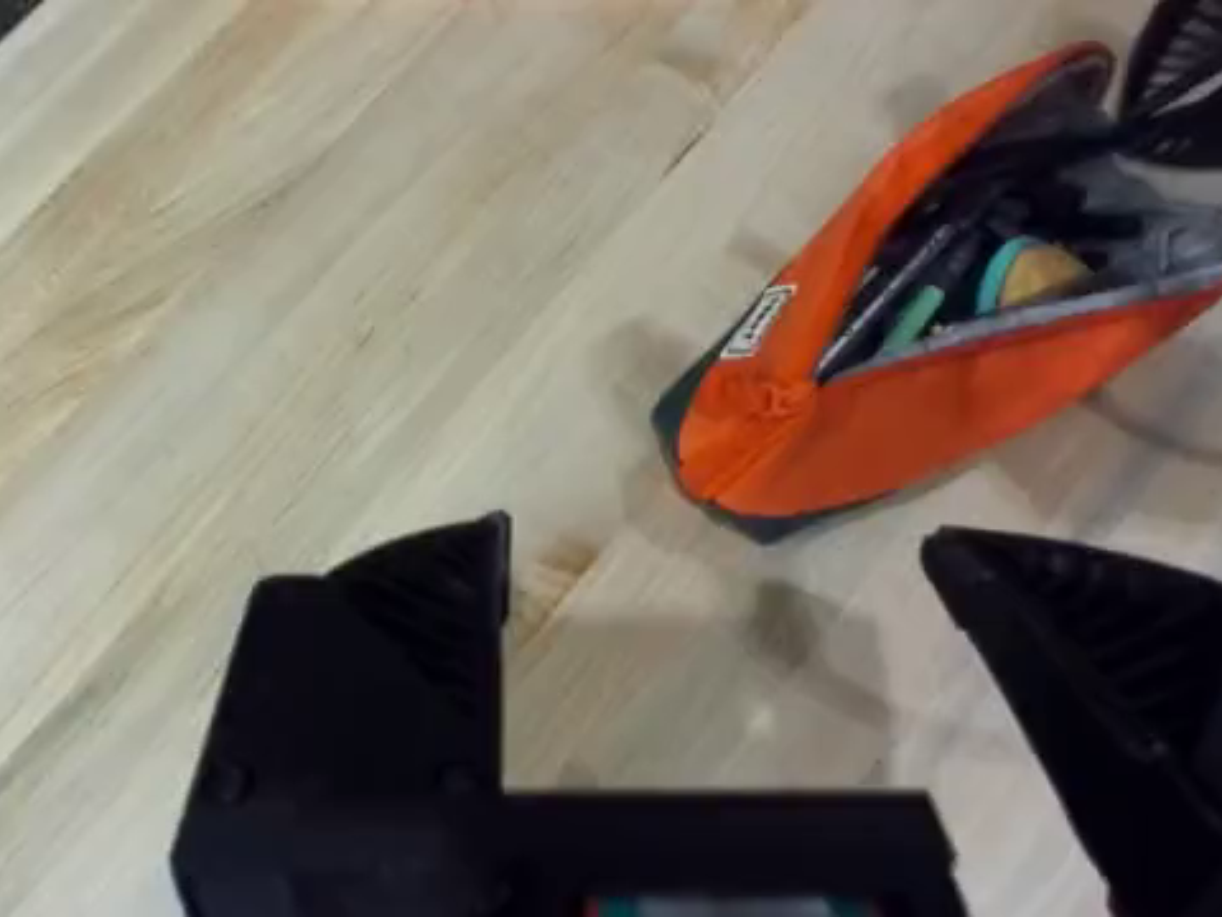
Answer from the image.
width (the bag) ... 108 millimeters
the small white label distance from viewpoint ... 370 millimeters
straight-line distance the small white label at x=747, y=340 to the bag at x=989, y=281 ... 110 millimeters
